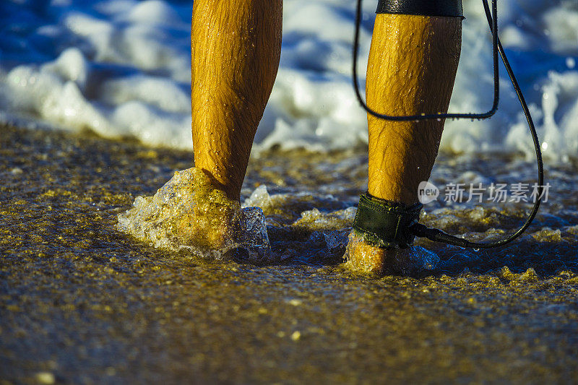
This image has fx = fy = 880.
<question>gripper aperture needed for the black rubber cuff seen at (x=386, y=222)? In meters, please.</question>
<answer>0.090 meters.</answer>
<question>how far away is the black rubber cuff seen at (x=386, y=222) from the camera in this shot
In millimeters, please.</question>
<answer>1268 millimeters.</answer>
